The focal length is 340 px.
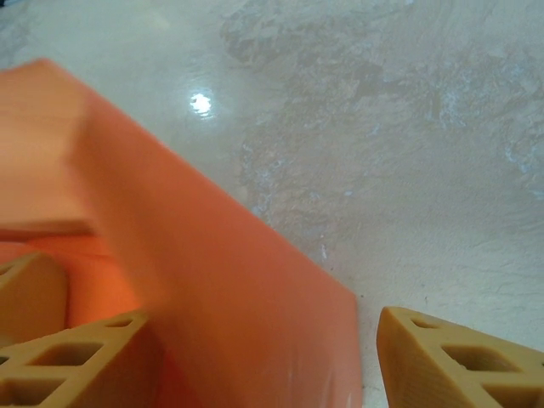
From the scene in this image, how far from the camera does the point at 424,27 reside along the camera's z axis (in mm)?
256

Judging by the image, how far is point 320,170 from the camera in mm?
258

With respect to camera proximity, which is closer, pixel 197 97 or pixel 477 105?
pixel 477 105

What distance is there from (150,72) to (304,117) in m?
0.192

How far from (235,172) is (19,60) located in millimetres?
413

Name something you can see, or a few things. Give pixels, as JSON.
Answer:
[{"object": "paper", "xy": [212, 255]}]

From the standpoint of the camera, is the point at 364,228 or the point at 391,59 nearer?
the point at 364,228

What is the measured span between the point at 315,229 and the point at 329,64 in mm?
141

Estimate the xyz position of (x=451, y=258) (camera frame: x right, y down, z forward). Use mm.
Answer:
(115, 36, 210)

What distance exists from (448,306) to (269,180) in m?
0.153

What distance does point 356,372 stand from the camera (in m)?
0.206

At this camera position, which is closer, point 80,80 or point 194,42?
point 194,42

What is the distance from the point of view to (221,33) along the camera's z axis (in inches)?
13.22

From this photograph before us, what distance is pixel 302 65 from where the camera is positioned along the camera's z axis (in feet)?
0.951

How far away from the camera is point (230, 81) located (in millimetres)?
315

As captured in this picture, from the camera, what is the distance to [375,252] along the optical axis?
0.228 m

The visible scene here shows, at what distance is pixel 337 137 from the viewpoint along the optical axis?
0.260m

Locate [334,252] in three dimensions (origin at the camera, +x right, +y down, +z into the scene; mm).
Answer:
(46, 36, 238)
